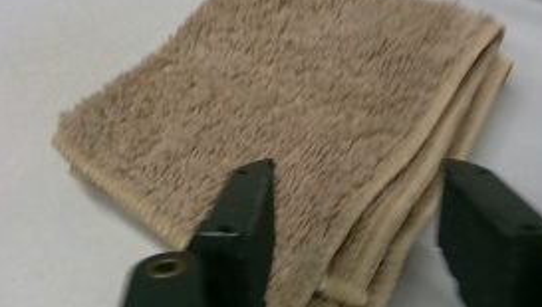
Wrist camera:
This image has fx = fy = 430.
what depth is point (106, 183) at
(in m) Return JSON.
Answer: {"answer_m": 0.157}
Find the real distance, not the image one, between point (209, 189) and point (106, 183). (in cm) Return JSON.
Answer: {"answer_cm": 3.9}
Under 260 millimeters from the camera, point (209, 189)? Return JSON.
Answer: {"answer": true}
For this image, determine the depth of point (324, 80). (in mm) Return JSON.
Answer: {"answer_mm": 157}
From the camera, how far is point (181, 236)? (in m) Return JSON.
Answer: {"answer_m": 0.139}
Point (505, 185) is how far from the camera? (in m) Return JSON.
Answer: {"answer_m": 0.080}
